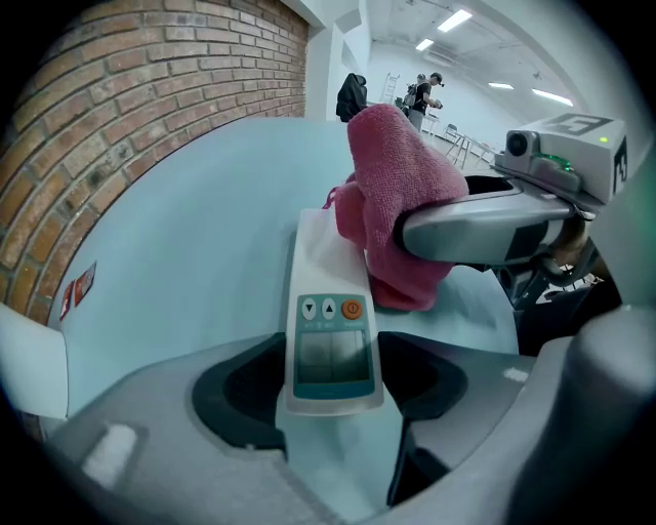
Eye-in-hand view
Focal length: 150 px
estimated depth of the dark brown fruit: Not found.
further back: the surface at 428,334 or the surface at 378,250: The surface at 428,334.
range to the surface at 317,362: 83mm.
